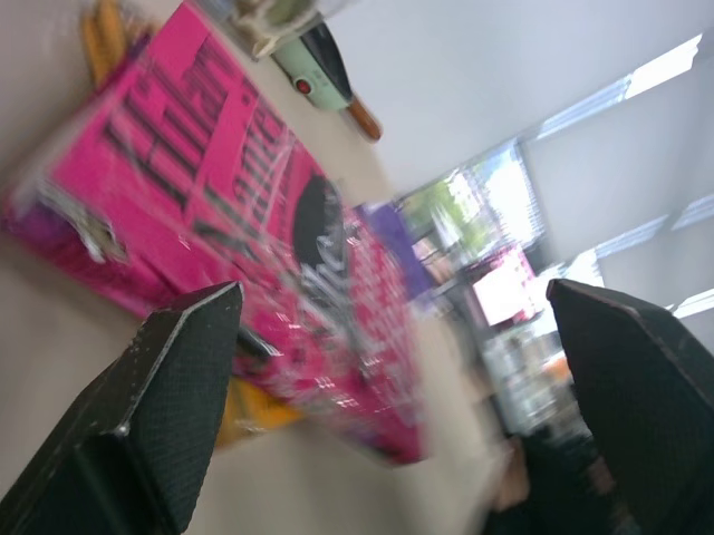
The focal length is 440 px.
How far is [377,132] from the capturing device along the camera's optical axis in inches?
29.35

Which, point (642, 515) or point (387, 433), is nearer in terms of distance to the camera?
point (642, 515)

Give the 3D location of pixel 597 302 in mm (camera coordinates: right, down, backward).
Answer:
(44, 6, -81)

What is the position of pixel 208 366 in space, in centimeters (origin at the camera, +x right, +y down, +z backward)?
(-2.7, 1.8, -8.1)

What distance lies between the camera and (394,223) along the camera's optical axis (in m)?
0.478

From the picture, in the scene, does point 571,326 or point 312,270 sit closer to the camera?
point 571,326

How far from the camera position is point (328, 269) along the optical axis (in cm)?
23.5

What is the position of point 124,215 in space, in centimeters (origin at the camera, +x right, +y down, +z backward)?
(-6.3, -1.5, -12.0)

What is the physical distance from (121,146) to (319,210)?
0.449 ft

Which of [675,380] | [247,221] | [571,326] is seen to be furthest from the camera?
[247,221]

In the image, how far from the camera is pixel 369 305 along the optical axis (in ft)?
0.872

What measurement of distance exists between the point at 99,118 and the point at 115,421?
104 millimetres

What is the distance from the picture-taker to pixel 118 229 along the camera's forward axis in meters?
0.117

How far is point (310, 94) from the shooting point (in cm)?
53.5

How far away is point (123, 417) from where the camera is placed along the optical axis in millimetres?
56

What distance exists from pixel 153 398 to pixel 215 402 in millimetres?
25

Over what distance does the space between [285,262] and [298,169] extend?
0.080 meters

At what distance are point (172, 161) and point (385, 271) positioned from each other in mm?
194

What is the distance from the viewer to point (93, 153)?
0.119m

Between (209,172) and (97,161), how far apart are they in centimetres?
5.3

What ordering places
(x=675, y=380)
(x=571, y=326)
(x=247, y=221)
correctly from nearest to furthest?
(x=675, y=380), (x=571, y=326), (x=247, y=221)

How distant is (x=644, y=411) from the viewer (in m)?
0.067
